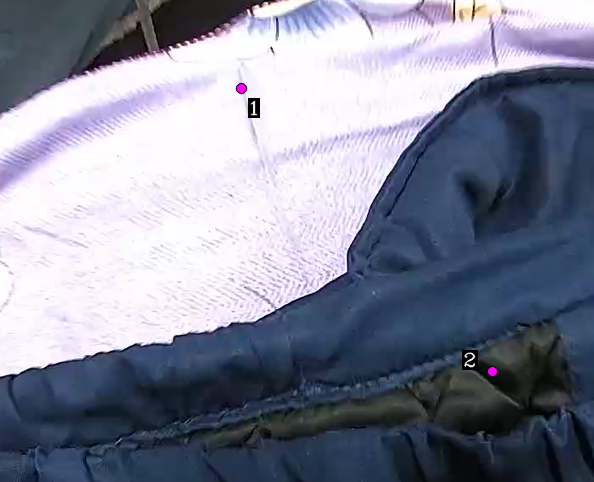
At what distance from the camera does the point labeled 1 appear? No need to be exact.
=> About 184 mm
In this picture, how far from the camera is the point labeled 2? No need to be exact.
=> About 96 mm
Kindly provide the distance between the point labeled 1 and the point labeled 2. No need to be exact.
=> About 133 mm
